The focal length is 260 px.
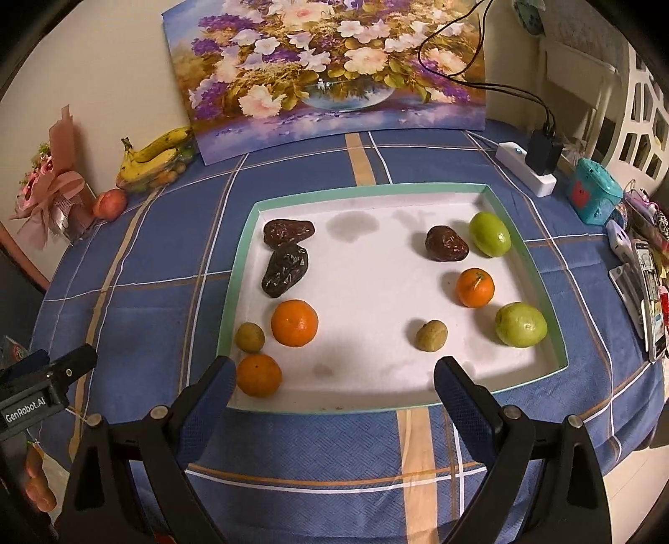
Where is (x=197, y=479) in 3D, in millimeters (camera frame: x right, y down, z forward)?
(-121, 172, 157)

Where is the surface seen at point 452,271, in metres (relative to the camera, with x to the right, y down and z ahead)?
(0.118, -0.015, 0.235)

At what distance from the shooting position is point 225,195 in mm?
361

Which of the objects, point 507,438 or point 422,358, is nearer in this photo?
point 507,438

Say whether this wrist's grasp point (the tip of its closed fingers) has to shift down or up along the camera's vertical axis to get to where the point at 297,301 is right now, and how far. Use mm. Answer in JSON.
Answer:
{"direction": "up", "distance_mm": 25}

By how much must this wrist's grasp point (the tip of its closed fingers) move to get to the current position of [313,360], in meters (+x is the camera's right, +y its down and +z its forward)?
(-0.017, 0.025, 0.080)

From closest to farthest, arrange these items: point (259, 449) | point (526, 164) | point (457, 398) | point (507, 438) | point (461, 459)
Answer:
point (507, 438) < point (457, 398) < point (461, 459) < point (259, 449) < point (526, 164)

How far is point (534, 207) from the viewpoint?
0.861 feet

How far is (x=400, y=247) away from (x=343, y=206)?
0.287ft

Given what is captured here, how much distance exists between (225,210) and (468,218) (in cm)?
32.7

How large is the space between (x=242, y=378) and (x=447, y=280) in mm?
203

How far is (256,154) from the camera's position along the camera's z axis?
0.428 meters

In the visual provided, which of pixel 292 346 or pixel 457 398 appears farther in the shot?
pixel 292 346

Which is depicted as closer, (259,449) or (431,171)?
(259,449)

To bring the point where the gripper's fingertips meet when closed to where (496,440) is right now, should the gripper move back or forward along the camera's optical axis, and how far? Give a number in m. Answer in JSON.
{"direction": "back", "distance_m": 0.074}

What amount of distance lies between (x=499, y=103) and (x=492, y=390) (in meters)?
0.636

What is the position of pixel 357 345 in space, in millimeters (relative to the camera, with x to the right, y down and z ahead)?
(21, 49, 211)

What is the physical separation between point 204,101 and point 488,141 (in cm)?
55.2

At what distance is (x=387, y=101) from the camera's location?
1.219ft

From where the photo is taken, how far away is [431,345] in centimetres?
18.7

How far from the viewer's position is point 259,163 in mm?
400

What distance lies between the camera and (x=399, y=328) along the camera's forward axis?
0.214 meters

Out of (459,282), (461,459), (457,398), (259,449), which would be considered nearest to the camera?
(457,398)

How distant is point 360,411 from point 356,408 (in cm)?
2.4

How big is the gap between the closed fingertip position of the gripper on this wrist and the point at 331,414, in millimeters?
71

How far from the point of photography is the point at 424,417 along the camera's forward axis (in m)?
0.172

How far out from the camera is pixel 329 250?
0.885 ft
